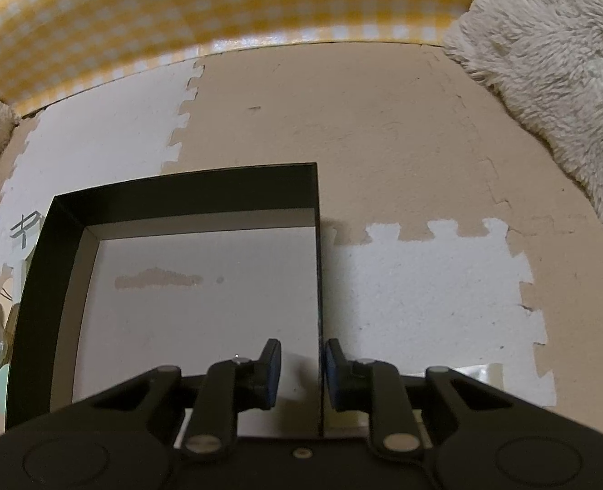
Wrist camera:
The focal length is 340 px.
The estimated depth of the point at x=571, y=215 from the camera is 0.236 m.
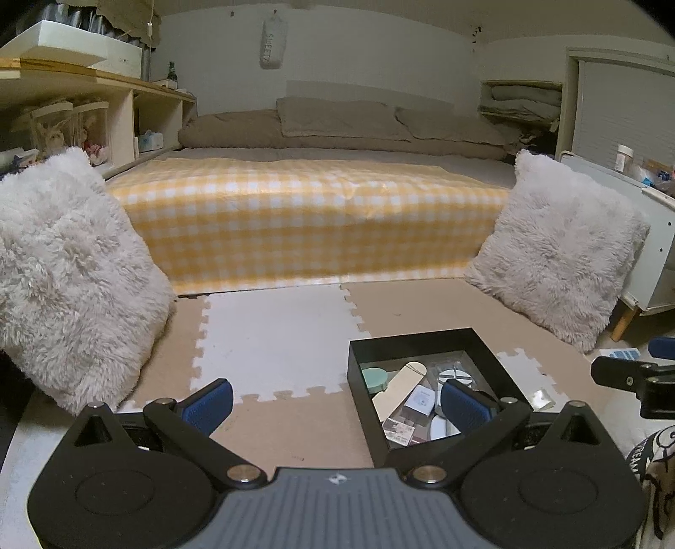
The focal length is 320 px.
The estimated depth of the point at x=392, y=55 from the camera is 1.546 m.
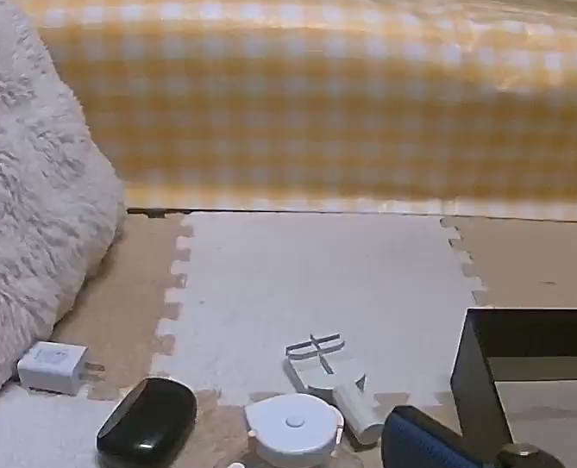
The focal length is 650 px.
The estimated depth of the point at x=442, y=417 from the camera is 0.450 m.
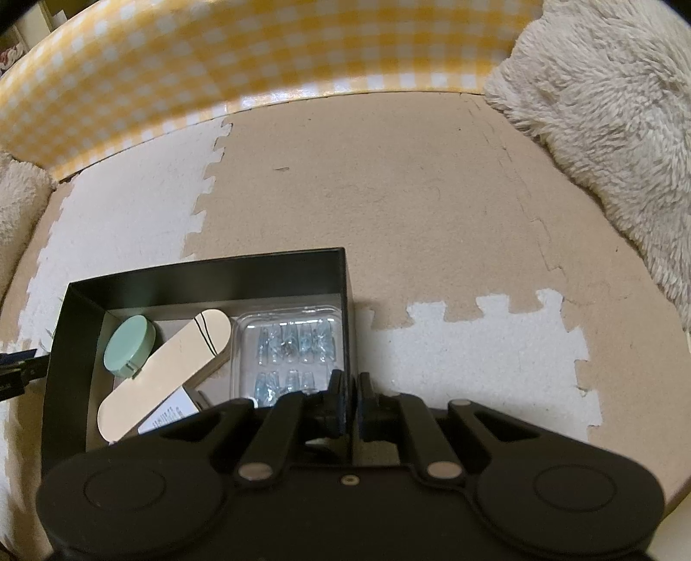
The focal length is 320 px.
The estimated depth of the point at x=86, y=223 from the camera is 0.286 m.
